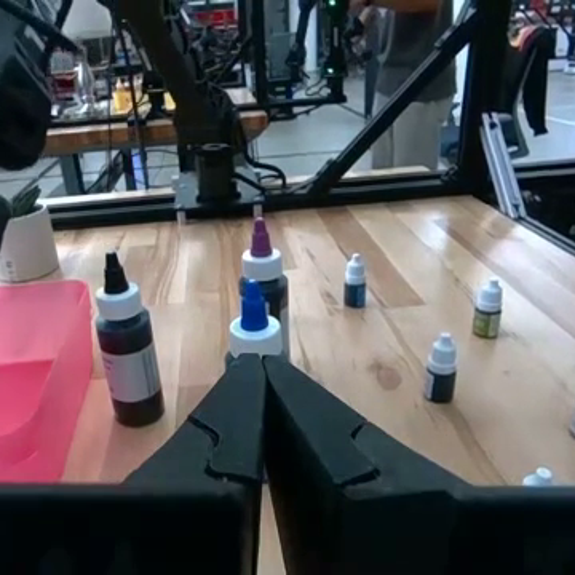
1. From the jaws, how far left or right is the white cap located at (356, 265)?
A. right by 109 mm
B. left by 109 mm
A
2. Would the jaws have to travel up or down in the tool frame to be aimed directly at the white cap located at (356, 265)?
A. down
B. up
A
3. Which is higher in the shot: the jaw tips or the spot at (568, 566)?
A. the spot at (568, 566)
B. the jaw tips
B
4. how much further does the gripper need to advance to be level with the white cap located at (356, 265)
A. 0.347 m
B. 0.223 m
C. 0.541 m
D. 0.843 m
A
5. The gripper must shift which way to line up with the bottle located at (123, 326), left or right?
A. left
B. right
A
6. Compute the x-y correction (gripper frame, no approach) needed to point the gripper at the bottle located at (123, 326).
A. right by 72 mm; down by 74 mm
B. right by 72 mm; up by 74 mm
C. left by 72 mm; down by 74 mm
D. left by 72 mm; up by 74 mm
C
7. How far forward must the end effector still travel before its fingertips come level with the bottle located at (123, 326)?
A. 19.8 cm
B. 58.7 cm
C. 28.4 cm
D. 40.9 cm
A
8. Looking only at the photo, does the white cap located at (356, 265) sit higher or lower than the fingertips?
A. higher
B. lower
A
